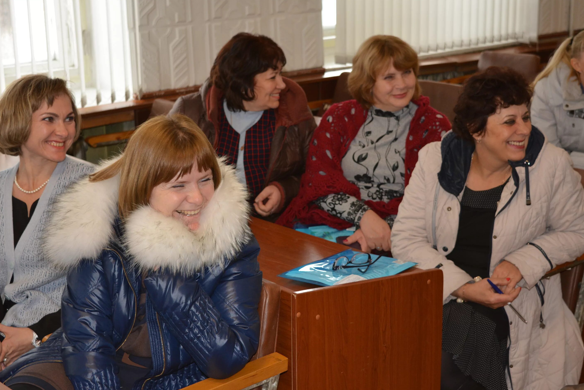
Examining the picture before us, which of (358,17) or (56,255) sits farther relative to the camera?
(358,17)

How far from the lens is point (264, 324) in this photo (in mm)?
1606

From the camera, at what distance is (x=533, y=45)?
5.71m

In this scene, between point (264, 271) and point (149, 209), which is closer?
point (149, 209)

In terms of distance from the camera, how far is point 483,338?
6.64ft

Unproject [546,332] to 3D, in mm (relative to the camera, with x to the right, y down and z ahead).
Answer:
(842, 455, 2098)

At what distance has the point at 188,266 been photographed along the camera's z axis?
151cm

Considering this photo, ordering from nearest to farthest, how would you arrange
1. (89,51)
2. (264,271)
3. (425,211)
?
(264,271)
(425,211)
(89,51)

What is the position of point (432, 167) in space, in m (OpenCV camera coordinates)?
(0.48, -0.09, 2.18)

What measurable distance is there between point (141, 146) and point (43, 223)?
663 millimetres

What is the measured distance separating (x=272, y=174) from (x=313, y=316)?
1213 mm

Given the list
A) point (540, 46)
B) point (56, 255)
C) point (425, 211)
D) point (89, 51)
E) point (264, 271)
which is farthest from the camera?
point (540, 46)

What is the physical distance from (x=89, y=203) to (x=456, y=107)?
48.8 inches

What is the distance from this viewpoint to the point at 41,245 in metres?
1.64

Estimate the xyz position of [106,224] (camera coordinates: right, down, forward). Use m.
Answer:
(-0.45, 0.07, 1.55)

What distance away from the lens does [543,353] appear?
6.84ft

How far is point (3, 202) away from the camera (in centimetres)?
205

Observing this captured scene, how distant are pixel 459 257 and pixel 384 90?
2.69 feet

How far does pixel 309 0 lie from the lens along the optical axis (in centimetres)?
422

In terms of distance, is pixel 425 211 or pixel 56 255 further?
pixel 425 211

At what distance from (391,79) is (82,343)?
66.4 inches

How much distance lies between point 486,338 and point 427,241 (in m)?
0.37

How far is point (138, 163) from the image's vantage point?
1545mm
